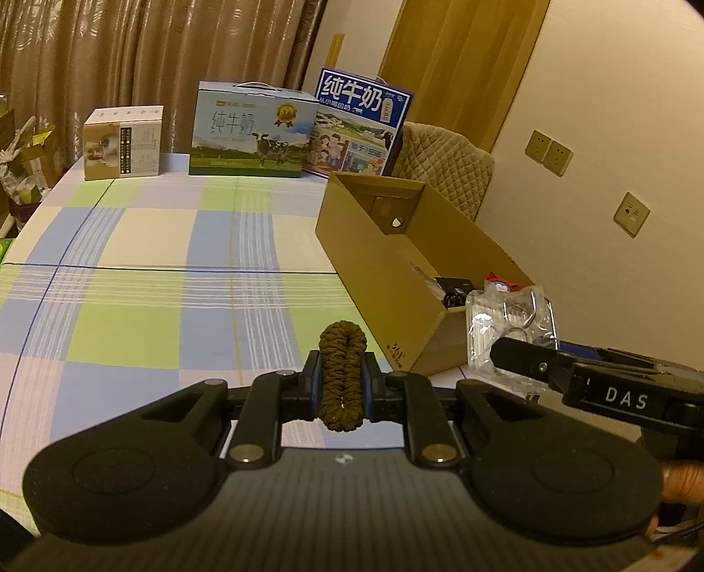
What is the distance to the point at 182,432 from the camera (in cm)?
6.2

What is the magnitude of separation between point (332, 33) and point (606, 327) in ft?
4.469

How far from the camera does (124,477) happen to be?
44mm

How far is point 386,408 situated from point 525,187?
3.410 feet

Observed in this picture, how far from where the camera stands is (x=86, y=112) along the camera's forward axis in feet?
3.481

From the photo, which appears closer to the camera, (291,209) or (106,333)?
(106,333)

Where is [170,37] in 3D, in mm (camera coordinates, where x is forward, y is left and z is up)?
(1027, 791, 1101)

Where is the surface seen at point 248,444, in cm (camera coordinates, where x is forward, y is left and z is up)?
(6.3, 2.1, -3.5)

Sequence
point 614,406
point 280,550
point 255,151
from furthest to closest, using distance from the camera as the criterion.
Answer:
1. point 255,151
2. point 614,406
3. point 280,550

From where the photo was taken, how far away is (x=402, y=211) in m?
0.649

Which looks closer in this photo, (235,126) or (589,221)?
(235,126)

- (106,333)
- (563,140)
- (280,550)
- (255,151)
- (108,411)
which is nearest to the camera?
(280,550)

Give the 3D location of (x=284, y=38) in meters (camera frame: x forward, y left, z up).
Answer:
(1.169, 0.272, 1.090)

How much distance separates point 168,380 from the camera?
30.6 cm

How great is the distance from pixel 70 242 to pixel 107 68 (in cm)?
127.4

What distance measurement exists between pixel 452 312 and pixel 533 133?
0.876 meters

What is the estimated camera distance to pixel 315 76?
121.0 cm

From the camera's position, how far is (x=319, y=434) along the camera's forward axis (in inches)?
12.41

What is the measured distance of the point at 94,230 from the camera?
0.435 metres

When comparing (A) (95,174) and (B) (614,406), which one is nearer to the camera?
(B) (614,406)

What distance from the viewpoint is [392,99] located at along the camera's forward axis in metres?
0.664

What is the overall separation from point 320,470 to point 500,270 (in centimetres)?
49.6

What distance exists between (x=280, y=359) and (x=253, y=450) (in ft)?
1.065
